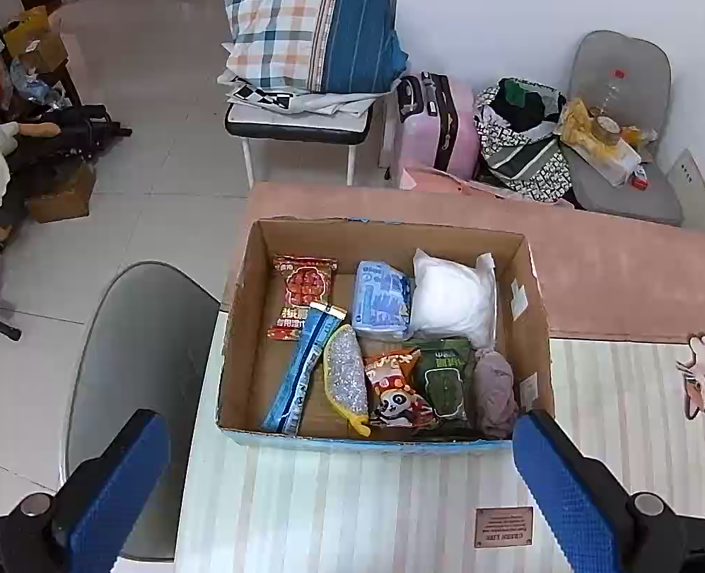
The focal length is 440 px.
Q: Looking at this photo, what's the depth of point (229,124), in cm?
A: Around 118.9cm.
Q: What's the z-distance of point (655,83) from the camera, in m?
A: Around 1.026m.
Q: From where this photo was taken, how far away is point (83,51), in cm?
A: Around 227.9cm.
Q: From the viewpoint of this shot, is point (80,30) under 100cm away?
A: No.
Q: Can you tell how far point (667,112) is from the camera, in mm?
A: Around 1112mm.
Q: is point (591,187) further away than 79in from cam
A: No.
